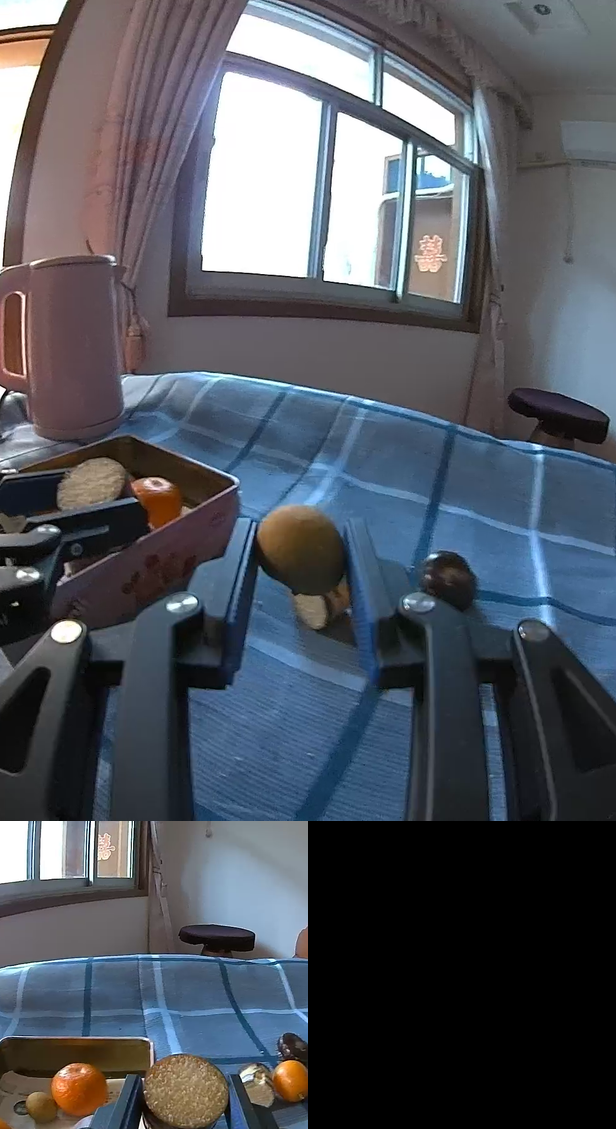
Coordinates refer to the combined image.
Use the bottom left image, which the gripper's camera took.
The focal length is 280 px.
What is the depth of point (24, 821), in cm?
104.0
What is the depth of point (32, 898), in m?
1.178
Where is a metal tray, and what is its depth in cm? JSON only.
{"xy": [73, 1049], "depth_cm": 24.3}
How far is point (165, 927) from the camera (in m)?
2.441
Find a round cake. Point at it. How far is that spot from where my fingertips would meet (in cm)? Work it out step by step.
Where the fingertips would meet: pixel (179, 1083), depth: about 13.1 cm
Round cake: pixel (185, 1097), depth: about 10.4 cm
Ahead = object depth - fingertip depth = 10.4 - 13.1 = -2.7 cm
Right of the fingertips: about 0.2 cm
Down from the fingertips: about -0.1 cm
Distance = sqrt(ahead^2 + right^2 + down^2) = sqrt((-2.7)^2 + 0.2^2 + (-0.1)^2) = 2.7 cm
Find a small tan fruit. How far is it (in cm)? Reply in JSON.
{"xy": [41, 1107], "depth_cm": 19.2}
